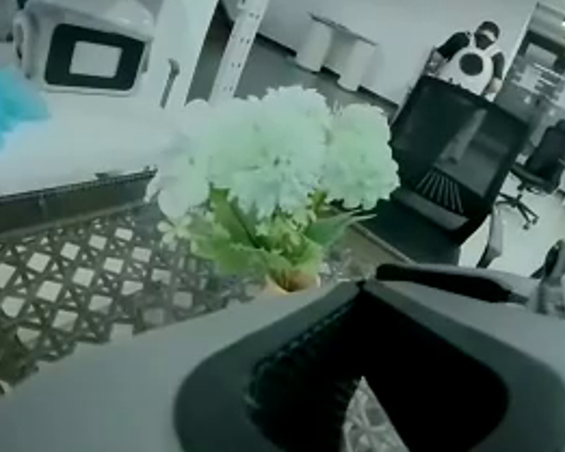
- The surface at (388, 52) and the surface at (189, 262): distance?
- 4.078 metres
- I want to know how far the surface at (468, 22) is from the surface at (267, 50).
- 2.754 metres
- Does the surface at (442, 256) sit beyond the 0.49 metres mark from the camera? Reply YES or NO.
- YES
- Range to the surface at (96, 76)?
- 0.711 metres
- Could you tell me how far apart the surface at (96, 76) and the surface at (442, 256) really are?
- 1.152 metres
- Who's farther from the camera here, the surface at (468, 22) or the surface at (388, 52)?
- the surface at (388, 52)
